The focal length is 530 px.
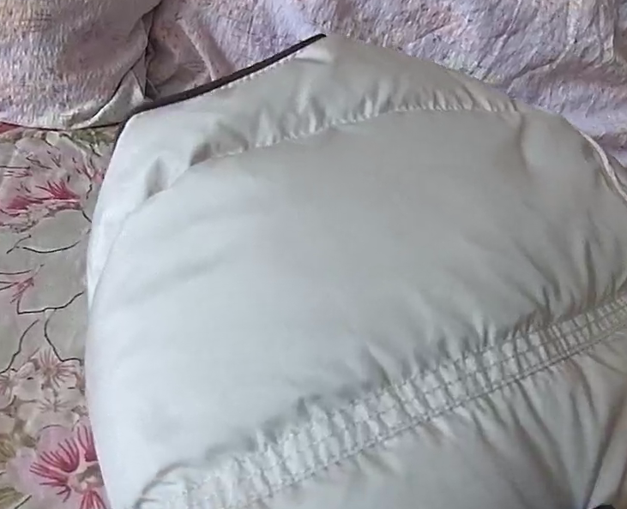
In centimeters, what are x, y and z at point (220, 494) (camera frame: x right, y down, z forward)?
(-2.0, 4.7, 9.6)

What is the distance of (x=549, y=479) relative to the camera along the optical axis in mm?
95

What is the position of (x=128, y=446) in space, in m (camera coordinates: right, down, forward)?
(-0.044, 0.042, 0.111)

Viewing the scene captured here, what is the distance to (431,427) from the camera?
98 mm

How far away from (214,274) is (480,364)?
0.208 ft

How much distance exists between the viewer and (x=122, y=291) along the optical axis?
0.440ft

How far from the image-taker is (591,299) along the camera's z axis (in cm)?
12.1

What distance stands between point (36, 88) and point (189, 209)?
0.193m

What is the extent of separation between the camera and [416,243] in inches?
4.72

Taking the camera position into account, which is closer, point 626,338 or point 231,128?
point 626,338

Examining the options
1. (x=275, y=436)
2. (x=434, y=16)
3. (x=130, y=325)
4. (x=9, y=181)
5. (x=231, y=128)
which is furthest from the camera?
(x=434, y=16)

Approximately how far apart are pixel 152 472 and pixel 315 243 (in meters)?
0.063

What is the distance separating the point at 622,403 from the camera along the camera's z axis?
106 mm

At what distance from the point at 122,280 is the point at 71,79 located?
0.186m

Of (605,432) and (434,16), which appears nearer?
(605,432)

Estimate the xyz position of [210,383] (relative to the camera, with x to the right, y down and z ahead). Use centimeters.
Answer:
(-2.2, 2.7, 10.9)

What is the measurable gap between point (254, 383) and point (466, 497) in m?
0.049

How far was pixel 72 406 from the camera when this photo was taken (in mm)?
167

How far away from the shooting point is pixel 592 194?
141mm

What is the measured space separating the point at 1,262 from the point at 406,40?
0.940 feet

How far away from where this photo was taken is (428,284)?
0.114 meters

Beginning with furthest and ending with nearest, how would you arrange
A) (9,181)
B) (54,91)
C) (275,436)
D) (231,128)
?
(54,91) → (9,181) → (231,128) → (275,436)

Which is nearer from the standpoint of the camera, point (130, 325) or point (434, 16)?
point (130, 325)
